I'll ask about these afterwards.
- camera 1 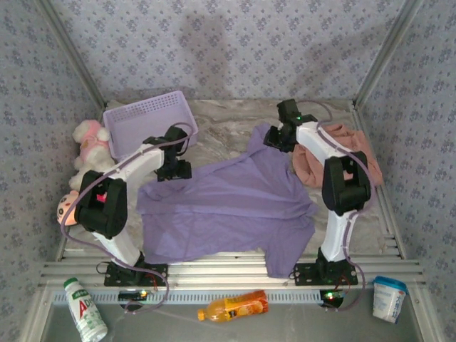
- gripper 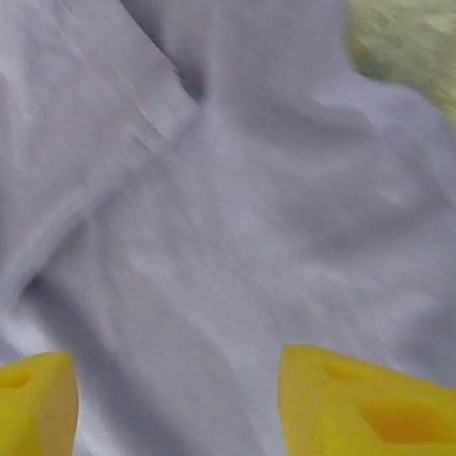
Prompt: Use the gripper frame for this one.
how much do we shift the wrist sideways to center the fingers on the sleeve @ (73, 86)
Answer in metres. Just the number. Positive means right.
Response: -0.035

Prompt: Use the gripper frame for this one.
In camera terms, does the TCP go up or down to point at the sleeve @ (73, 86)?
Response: up

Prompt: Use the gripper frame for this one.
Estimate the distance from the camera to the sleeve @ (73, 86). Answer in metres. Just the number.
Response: 0.187

